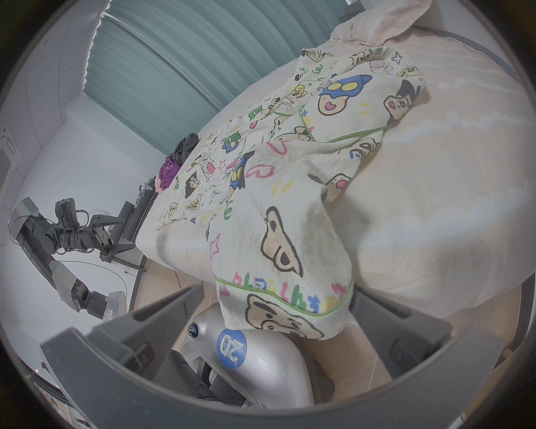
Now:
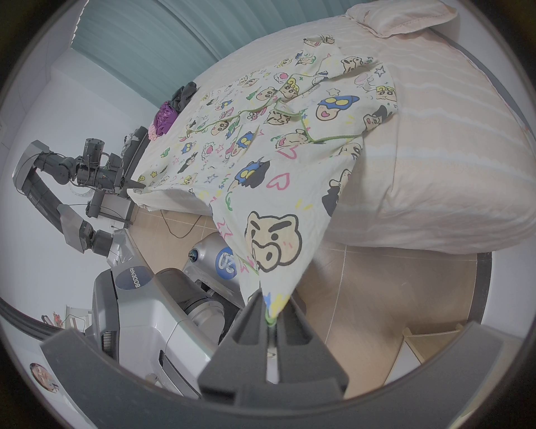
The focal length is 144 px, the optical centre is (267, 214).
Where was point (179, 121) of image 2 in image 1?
[180, 174]
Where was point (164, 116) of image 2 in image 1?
[166, 169]
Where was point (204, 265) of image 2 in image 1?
[205, 342]
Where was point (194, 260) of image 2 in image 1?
[194, 336]
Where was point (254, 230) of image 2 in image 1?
moved
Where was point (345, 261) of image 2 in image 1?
hidden
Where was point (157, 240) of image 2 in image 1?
[167, 292]
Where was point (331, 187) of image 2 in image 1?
moved
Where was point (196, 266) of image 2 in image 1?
[196, 343]
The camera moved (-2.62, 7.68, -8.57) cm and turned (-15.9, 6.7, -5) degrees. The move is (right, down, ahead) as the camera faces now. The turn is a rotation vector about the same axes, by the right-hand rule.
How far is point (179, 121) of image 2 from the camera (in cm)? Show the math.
In image 1: (180, 174)
Lens distortion: too large to triangulate
Depth ≈ 57.5 cm
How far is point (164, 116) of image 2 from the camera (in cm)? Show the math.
In image 1: (166, 169)
Lens distortion: too large to triangulate
Depth ≈ 62.7 cm
